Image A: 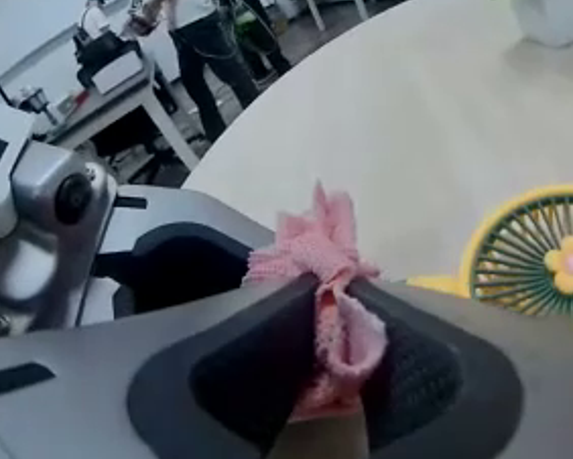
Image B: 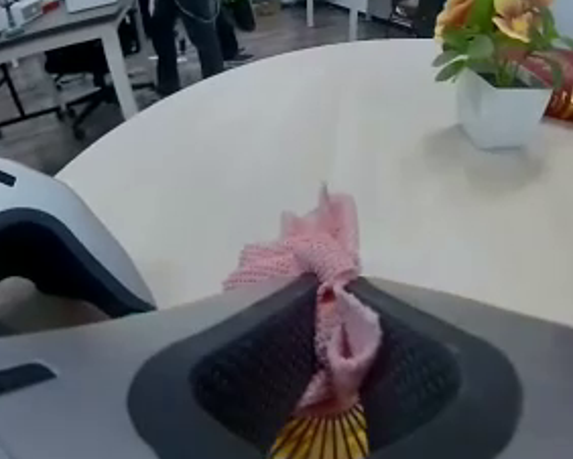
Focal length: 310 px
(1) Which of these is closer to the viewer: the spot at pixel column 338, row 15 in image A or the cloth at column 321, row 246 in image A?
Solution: the cloth at column 321, row 246 in image A
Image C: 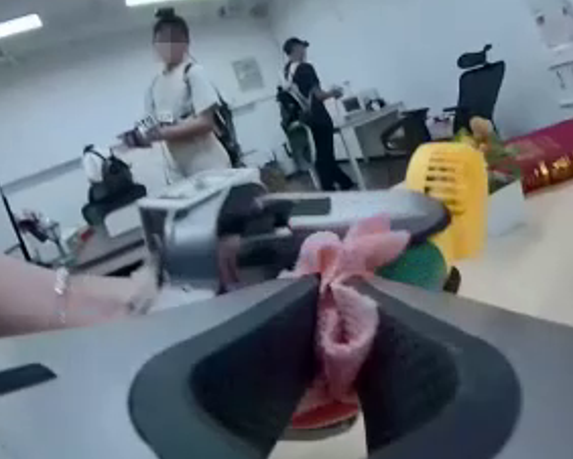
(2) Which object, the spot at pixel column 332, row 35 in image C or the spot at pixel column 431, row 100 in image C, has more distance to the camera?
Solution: the spot at pixel column 332, row 35 in image C
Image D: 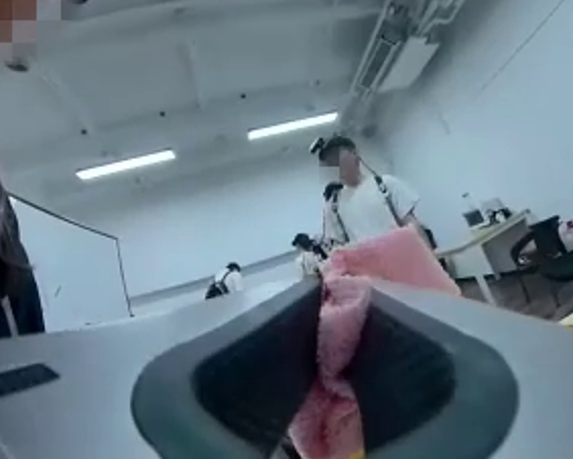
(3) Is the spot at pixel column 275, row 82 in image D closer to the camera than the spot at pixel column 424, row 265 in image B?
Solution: no
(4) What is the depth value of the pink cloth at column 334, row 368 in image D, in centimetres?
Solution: roughly 11.3 centimetres
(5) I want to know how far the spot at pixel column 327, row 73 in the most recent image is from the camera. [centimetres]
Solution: roughly 400.5 centimetres
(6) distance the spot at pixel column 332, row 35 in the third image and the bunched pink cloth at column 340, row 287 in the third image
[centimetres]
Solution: roughly 444.0 centimetres
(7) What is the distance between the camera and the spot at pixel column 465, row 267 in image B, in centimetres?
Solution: roughly 18.0 centimetres
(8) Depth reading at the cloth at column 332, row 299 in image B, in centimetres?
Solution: roughly 11.2 centimetres
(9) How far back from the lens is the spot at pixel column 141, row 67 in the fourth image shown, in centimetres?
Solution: roughly 298.8 centimetres
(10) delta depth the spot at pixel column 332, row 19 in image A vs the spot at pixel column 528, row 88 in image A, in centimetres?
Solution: roughly 315.1 centimetres
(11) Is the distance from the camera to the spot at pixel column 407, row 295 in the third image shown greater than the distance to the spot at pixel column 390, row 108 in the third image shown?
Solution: no
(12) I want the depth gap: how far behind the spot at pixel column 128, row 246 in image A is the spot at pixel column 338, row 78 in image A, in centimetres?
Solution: roughly 21.5 centimetres
